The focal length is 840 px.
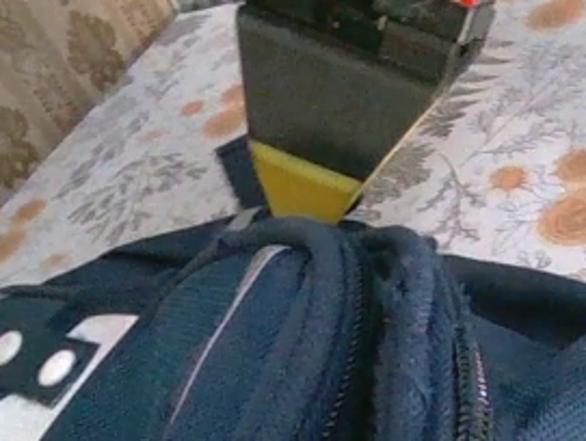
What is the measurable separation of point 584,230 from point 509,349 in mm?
268

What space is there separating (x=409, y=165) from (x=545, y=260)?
12.8 cm

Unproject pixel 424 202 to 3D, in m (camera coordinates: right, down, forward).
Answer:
(0.071, -0.009, 0.447)

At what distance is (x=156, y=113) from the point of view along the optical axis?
0.688m

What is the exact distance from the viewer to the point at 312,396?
0.119 m

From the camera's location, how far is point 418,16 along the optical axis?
0.202 metres

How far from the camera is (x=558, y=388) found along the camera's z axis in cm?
11.5

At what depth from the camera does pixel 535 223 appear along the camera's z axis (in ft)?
1.299

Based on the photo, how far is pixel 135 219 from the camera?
1.852ft

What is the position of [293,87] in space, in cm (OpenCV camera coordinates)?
(0.1, -3.5, 23.4)

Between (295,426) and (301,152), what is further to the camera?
(301,152)

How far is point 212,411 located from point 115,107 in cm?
62.3

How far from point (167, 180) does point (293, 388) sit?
0.480 metres

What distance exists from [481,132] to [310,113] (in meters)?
0.264

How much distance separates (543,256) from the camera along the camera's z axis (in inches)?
14.80

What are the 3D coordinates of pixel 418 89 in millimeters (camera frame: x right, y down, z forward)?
(33, -34, 221)

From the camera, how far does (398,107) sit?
22.5cm

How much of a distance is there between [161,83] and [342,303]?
629 millimetres

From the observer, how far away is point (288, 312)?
140 millimetres
